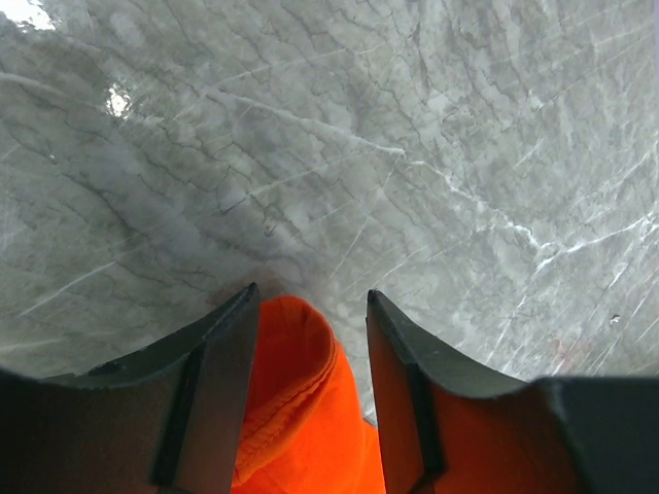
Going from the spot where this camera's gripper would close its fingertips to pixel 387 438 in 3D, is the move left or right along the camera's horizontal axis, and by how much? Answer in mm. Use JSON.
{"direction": "right", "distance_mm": 20}

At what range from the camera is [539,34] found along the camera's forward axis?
0.209 metres

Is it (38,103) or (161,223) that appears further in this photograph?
(161,223)

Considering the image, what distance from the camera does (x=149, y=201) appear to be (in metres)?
0.136

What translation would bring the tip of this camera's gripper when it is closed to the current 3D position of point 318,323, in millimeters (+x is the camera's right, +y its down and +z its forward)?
(2, 12, 12)

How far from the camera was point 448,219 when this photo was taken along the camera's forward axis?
0.220 meters

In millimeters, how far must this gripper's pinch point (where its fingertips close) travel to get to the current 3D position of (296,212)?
39

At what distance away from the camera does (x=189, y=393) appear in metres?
0.078

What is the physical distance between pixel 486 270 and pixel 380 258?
93 mm

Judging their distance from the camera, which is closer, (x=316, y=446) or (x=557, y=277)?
(x=316, y=446)

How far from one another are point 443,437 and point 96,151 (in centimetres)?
12.4

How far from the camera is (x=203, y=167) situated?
0.464 feet

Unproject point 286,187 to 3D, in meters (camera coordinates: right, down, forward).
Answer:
(-0.017, -0.025, 0.162)

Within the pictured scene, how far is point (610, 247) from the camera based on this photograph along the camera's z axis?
1.140ft

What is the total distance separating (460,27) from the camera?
0.593ft

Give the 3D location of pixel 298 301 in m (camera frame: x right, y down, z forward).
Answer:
(-0.012, 0.021, 0.164)

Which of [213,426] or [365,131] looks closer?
[213,426]

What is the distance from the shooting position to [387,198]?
0.191m

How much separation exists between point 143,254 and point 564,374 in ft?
1.334

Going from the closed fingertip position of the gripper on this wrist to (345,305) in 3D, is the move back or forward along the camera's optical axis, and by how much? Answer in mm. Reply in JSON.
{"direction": "forward", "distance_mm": 51}

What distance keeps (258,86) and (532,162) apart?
0.594ft

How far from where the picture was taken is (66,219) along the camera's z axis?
0.124 m

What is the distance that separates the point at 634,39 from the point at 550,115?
0.090 meters

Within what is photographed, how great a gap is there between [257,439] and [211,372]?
0.076m

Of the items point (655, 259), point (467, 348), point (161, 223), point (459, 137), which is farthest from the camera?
point (655, 259)

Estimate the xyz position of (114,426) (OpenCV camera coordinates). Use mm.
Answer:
(-28, 23, 53)

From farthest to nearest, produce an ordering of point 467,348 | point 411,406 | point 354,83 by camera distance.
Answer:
point 467,348, point 354,83, point 411,406
